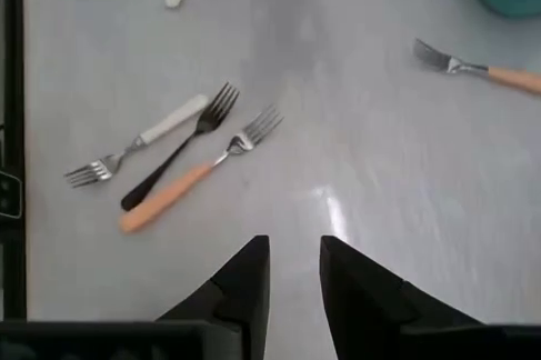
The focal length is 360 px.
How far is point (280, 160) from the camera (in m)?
0.396
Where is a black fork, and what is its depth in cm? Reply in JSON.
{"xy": [219, 108], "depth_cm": 40.2}
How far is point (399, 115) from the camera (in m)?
0.414
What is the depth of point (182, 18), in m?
0.436
